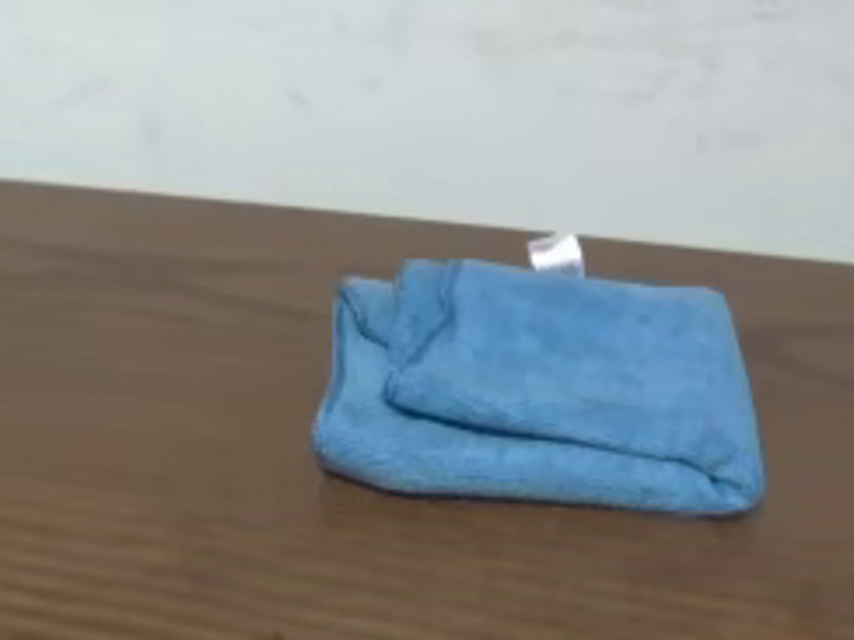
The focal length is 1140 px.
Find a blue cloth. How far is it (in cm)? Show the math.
Position in the image: (526, 386)
Edges: (334, 368), (750, 400)
Size in pixels = √((750 − 334)² + (400 − 368)²) = 417 px
Actual size ≈ 15.5 cm
Depth = focal length × actual size / size in pixels = 1140 × 15.5 / 417 = 42.4 cm
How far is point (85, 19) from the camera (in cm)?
62.6
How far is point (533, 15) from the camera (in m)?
0.58
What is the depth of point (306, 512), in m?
0.40
